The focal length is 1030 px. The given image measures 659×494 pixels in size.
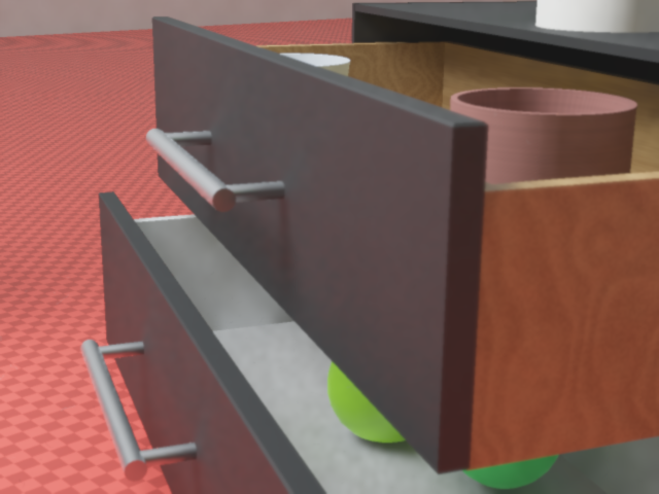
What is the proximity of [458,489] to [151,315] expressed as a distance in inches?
7.75

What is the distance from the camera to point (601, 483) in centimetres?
57.3

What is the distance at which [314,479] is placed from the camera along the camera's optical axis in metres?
0.351

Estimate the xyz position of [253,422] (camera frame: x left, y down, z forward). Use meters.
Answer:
(0.029, 0.067, 0.392)

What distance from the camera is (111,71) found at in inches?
97.03

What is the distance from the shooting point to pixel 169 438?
556 mm

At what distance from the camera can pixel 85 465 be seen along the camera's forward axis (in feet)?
2.000

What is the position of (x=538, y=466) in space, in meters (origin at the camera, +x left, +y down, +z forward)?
(-0.111, 0.117, 0.547)

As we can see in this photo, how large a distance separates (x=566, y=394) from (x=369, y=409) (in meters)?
0.254

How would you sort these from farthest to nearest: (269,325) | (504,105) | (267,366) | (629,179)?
1. (269,325)
2. (267,366)
3. (504,105)
4. (629,179)

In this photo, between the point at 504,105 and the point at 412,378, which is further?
the point at 504,105

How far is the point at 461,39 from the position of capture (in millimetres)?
820

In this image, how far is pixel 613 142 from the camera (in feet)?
1.481

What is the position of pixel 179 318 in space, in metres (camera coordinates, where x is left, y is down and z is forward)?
(0.073, 0.035, 0.501)

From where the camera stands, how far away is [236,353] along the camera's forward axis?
757mm

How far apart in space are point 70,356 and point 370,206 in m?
0.460

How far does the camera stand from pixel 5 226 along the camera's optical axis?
1.116 m

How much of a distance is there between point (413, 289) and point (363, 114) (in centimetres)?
6.9

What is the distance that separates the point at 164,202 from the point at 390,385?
89.6 centimetres

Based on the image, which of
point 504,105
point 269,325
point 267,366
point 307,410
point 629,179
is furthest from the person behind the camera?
point 269,325

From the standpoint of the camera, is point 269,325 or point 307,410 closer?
point 307,410
